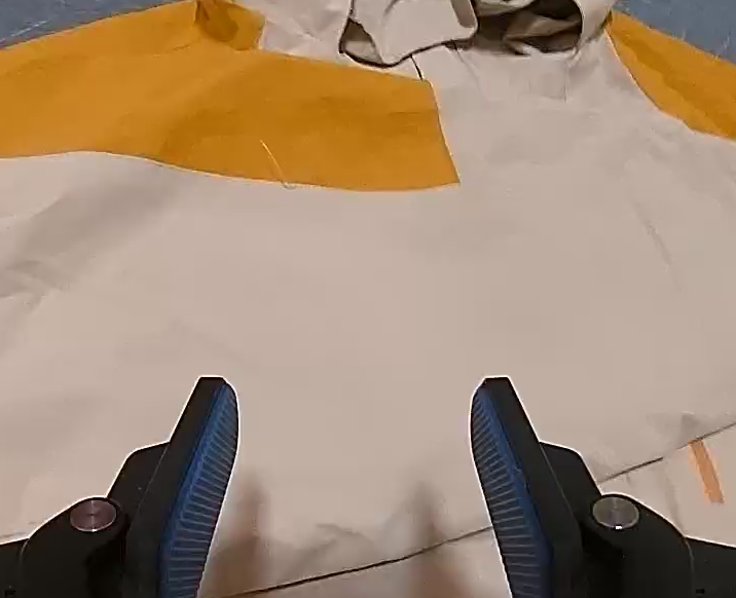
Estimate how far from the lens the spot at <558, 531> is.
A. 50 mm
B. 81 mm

B. 81 mm

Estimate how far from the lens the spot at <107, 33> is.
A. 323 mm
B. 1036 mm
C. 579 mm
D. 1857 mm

A. 323 mm

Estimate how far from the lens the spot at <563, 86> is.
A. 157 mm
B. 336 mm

B. 336 mm

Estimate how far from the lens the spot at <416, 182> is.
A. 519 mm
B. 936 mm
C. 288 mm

C. 288 mm

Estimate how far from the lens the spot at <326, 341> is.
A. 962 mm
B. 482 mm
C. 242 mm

C. 242 mm

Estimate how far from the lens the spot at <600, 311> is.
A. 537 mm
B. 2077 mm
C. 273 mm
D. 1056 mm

C. 273 mm

